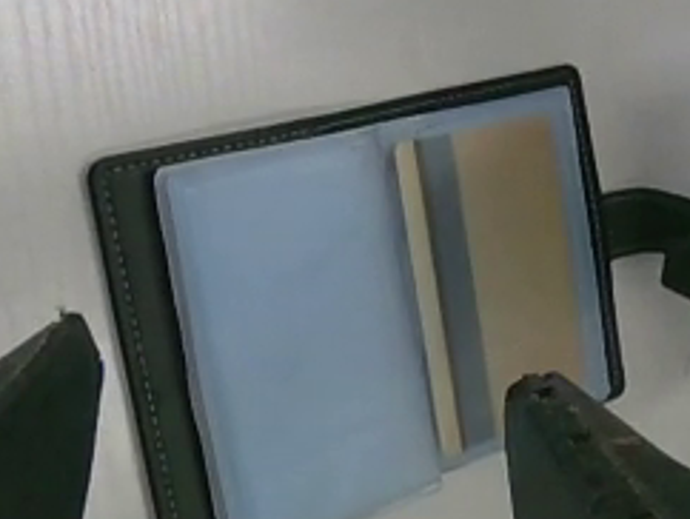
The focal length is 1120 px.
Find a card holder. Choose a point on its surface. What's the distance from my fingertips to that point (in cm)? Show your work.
Where the fingertips would meet: pixel (298, 397), depth ≈ 14.9 cm
Card holder: pixel (335, 283), depth ≈ 27.8 cm
Ahead = object depth − fingertip depth = 27.8 − 14.9 = 12.9 cm
Right of the fingertips ≈ 0.3 cm
Down from the fingertips ≈ -1.2 cm
Straight-line distance = √(ahead² + right² + down²) = √(12.9² + 0.3² + (-1.2)²) = 13.0 cm
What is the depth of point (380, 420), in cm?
28.8
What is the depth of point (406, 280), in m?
0.290
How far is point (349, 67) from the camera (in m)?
0.288
